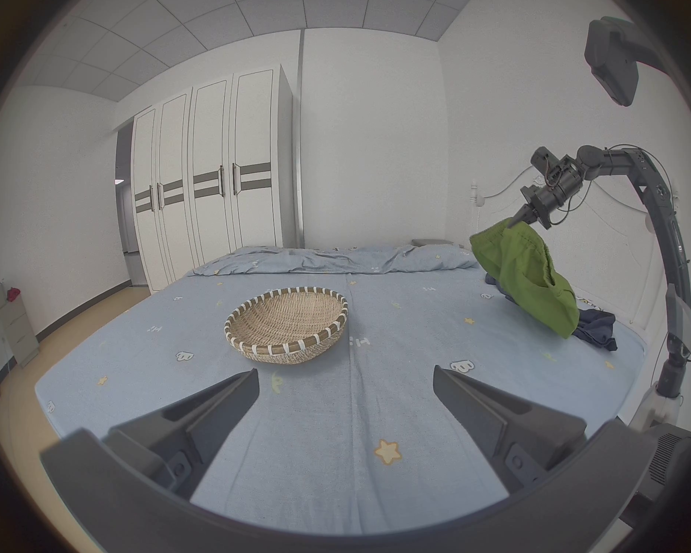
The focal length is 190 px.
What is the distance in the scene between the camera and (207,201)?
4.064 feet

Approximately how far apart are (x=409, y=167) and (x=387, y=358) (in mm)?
1930

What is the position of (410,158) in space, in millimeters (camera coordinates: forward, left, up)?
(1689, -655, 1184)

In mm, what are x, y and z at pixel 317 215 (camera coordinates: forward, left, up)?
(1837, 276, 598)

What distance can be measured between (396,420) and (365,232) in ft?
5.923

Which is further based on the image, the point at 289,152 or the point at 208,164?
the point at 289,152

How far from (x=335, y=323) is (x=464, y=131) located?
2019 mm

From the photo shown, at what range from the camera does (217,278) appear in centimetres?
85.5

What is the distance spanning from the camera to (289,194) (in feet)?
5.244

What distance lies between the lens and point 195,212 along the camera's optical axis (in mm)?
1256

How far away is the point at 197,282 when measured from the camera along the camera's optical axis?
0.811m

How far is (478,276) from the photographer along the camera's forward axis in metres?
0.836

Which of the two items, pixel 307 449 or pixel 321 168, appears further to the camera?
pixel 321 168

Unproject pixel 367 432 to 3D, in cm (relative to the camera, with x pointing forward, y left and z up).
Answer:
(22.3, -3.0, -22.0)

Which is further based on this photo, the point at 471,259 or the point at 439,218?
the point at 439,218

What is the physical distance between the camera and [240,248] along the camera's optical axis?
1342mm

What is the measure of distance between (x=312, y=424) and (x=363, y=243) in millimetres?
1811

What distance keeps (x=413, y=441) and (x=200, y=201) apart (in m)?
1.804

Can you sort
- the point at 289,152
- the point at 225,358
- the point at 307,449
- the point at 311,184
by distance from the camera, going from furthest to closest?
the point at 311,184 → the point at 289,152 → the point at 225,358 → the point at 307,449

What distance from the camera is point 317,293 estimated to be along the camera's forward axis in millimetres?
532

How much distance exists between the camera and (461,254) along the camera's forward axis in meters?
1.015

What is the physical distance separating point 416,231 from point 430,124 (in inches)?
45.78

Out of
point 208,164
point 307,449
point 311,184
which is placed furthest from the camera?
point 311,184
